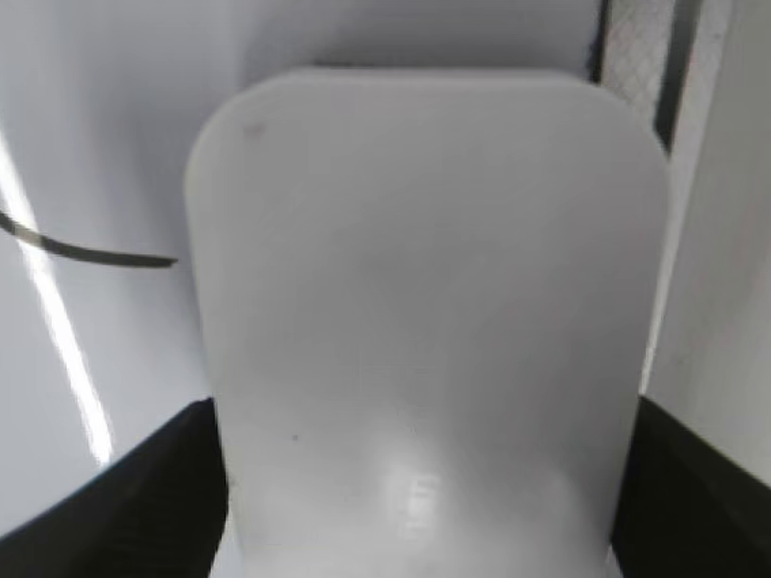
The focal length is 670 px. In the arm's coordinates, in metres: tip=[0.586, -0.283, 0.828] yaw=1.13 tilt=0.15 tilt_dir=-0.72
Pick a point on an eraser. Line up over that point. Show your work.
Eraser: at (424, 354)
Spot straight below the gripper: (414, 441)
Offset right in the picture ≈ 0.001 m
Offset up in the picture ≈ 0.033 m
Picture right, in the arm's axes = (cos(yaw), sin(yaw)) = (cos(1.13), sin(1.13)) = (0.427, 0.904)
Picture up, in the arm's axes = (-sin(yaw), cos(yaw)) = (-0.904, 0.427)
Move = offset right × picture right + offset up × picture up = 0.001 × (0.427, 0.904) + 0.033 × (-0.904, 0.427) = (-0.029, 0.015) m
Goal = tip + move = (0.586, -0.283) + (-0.029, 0.015) = (0.557, -0.268) m
Length of the move = √((-0.029)² + 0.015²) = 0.033 m
Lined up before moving (within 0.02 m)? 0.033 ≥ 0.02, so no
